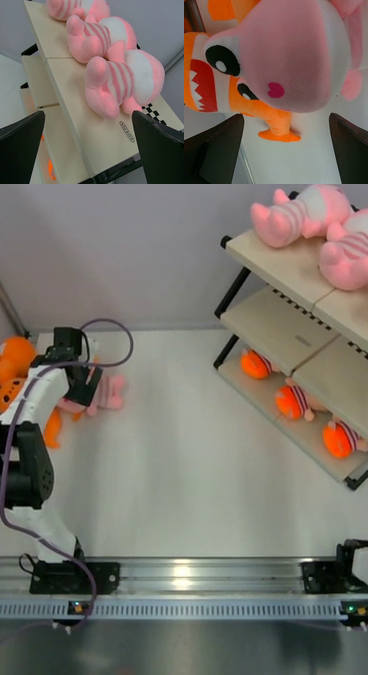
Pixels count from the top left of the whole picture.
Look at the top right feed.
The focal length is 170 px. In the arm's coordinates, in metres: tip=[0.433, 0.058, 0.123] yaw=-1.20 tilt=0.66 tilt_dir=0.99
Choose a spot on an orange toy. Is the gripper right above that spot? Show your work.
Orange toy: pixel (190, 82)
Spot straight below the gripper: (316, 86)
Gap right in the picture ≈ -0.129 m
Gap up in the picture ≈ 0.015 m
Picture right, in the arm's axes = (cos(yaw), sin(yaw)) = (cos(-1.20), sin(-1.20)) = (0.362, -0.932)
Picture up, in the arm's axes = (-sin(yaw), cos(yaw)) = (0.932, 0.362)
Move = gap right × picture right + gap up × picture up = -0.129 × (0.362, -0.932) + 0.015 × (0.932, 0.362) = (-0.033, 0.126) m
Goal = tip + move = (0.433, 0.058) + (-0.033, 0.126) = (0.400, 0.184) m
Distance to move = √((-0.033)² + 0.126²) = 0.130 m
Lined up (within 0.02 m)? 0.130 ≥ 0.02, so no
